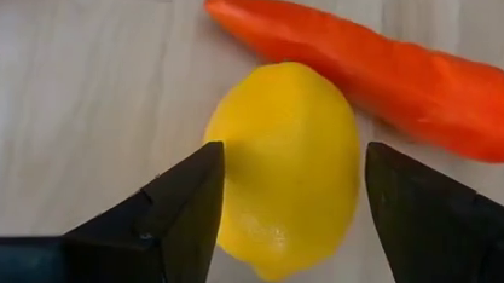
[request] Across and up/down, how far is the orange carrot near (389, 80) from where the TCP is pointing? Use a full sentence.
[reply] To center the orange carrot near (389, 80) on the tool axis, the gripper moves 3.9 centimetres to the right and 0.8 centimetres up.
[request] lateral offset of the yellow lemon near (284, 169) from the gripper fingers? Use a full sentence.
[reply] For the fingers to line up with the yellow lemon near (284, 169), the hand should shift 0.3 centimetres to the left.
[request] Teleop check: in the wrist view, should I jog up or down to line up with the yellow lemon near (284, 169), and how far? Use a full sentence.
[reply] Looking through the wrist camera, the vertical separation between the gripper's forward line and the yellow lemon near (284, 169) is 0.3 centimetres down.
